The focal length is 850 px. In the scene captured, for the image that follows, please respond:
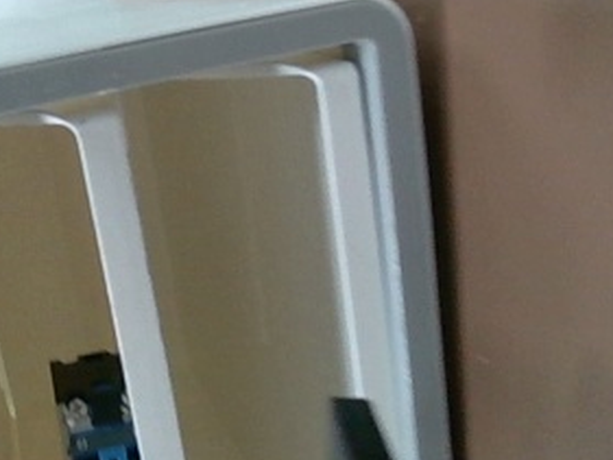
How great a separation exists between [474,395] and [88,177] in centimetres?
12.7

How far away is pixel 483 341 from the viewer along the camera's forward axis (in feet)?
0.80

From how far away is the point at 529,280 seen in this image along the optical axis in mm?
218

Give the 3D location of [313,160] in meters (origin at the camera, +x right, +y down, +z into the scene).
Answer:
(0.001, -0.021, 0.248)

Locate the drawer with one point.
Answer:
(9, 262)

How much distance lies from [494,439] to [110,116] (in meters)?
0.14

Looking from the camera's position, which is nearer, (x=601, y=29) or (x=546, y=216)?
(x=601, y=29)

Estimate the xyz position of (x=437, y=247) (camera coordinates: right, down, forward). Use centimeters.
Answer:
(3.7, 0.5, 25.6)

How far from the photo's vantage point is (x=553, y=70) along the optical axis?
0.19m

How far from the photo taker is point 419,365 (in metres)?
0.26

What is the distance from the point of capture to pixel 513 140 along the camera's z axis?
20.9 centimetres

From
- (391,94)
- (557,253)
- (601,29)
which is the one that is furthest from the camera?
(391,94)

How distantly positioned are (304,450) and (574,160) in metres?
0.16

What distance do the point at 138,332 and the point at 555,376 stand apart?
0.10 metres

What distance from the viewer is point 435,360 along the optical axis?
10.19 inches

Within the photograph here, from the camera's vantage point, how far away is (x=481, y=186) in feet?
0.75

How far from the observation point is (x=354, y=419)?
0.15 meters
